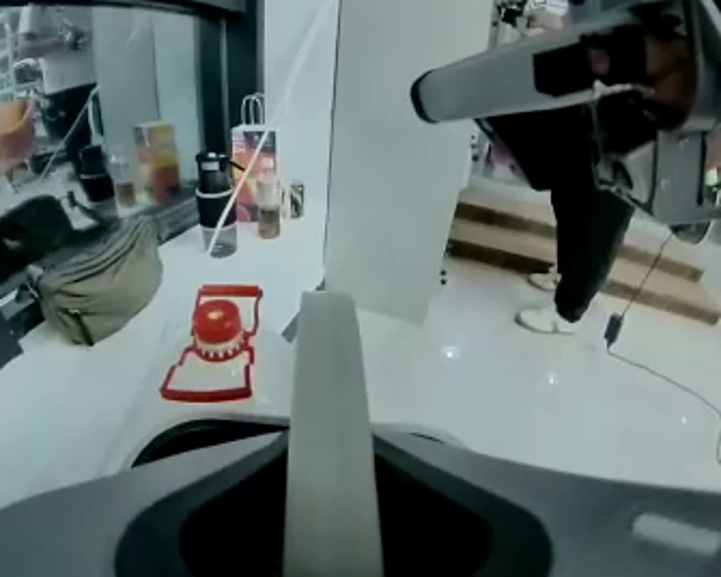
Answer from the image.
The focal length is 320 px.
How far is pixel <597, 390> from where the picture was taken?
99.1 cm or so.
Between pixel <403, 18> and pixel <506, 100>, how far is it?
Estimated: 88.7 cm.
How long would a straight line from pixel <605, 352> to pixel <220, 108> be?
Roughly 171.1 cm.
Let me know the depth of pixel <403, 18>.
It's 72.1 cm away.
